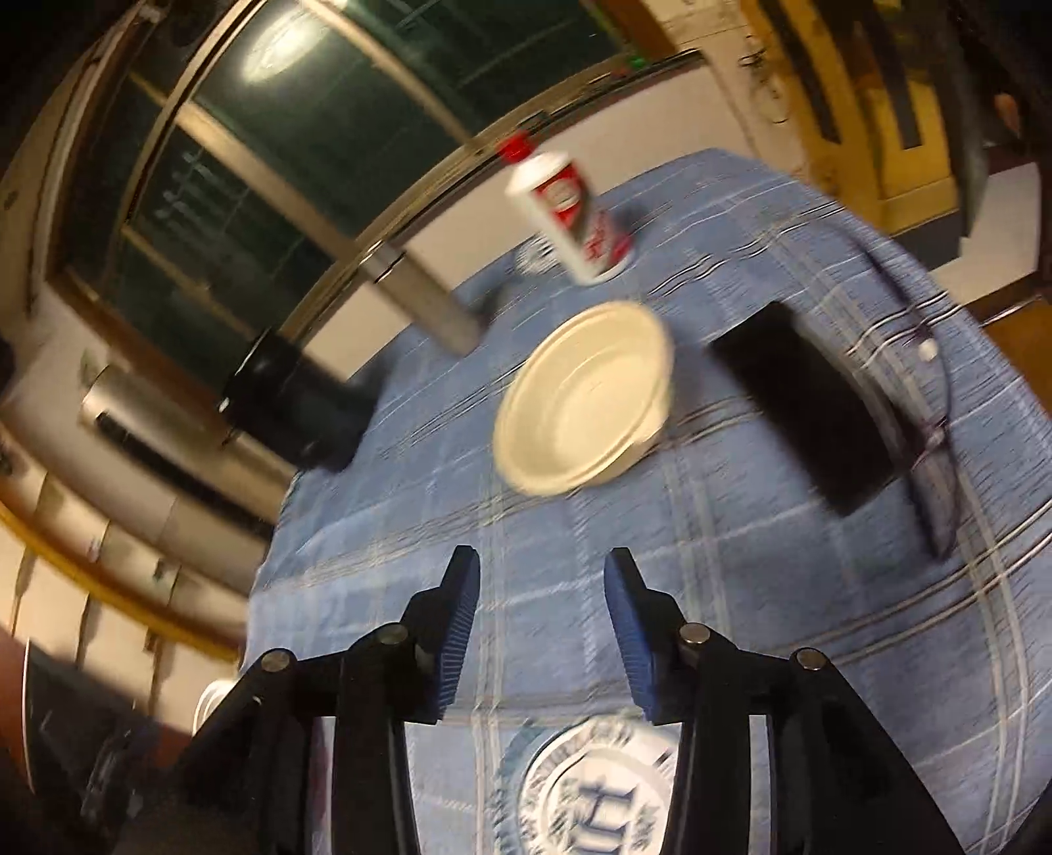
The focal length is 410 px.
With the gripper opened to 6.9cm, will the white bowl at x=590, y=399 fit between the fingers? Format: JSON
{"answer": false}
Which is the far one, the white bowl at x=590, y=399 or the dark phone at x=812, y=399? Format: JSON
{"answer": "white bowl"}
